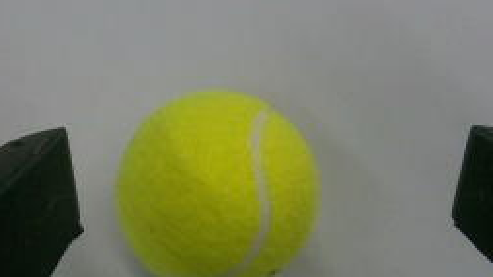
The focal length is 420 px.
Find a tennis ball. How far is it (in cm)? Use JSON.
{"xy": [217, 190], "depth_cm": 11.3}
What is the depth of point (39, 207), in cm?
8.0
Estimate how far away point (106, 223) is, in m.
0.171
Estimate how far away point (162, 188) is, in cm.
11.6
